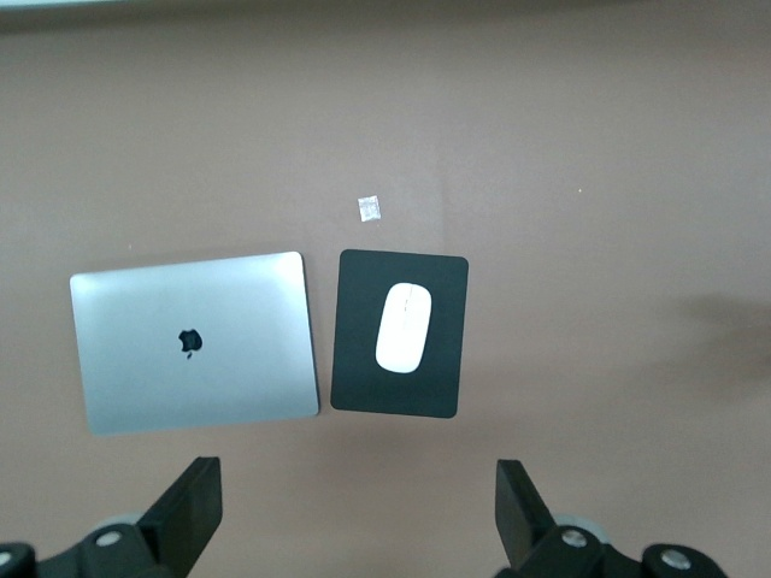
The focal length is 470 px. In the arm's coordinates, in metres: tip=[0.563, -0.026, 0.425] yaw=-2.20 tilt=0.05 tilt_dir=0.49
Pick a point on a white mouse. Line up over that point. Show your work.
White mouse: pixel (405, 318)
Where the gripper would land: (396, 320)
Gap right in the picture ≈ 0.012 m
Gap up in the picture ≈ 0.002 m
Picture right, in the arm's axes = (cos(yaw), sin(yaw)) = (cos(-2.20), sin(-2.20)) = (-0.589, -0.808)
Picture up, in the arm's axes = (-sin(yaw), cos(yaw)) = (0.808, -0.589)
Move = gap right · picture right + gap up · picture up = 0.012 · (-0.589, -0.808) + 0.002 · (0.808, -0.589) = (-0.005, -0.011) m
Goal = tip + move = (0.563, -0.026) + (-0.005, -0.011) = (0.558, -0.037) m
Distance to move = √((-0.005)² + (-0.011)²) = 0.012 m
Lined up to begin with (within 0.02 m)? 0.012 < 0.02, so yes
